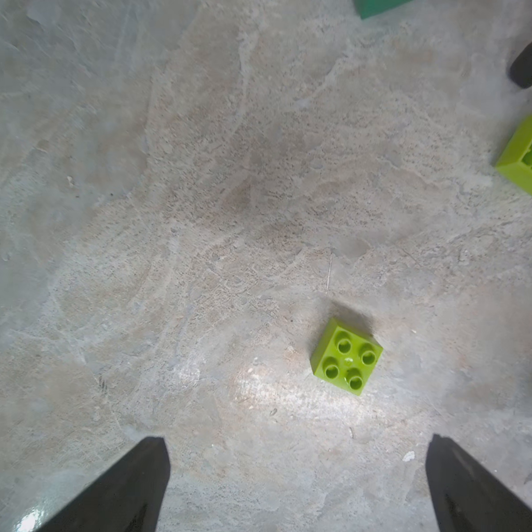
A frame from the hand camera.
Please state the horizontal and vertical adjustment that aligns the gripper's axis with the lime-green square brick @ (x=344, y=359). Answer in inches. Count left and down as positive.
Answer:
-1.0, 1.0
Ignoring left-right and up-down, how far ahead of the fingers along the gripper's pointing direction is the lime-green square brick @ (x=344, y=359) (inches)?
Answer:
2.7
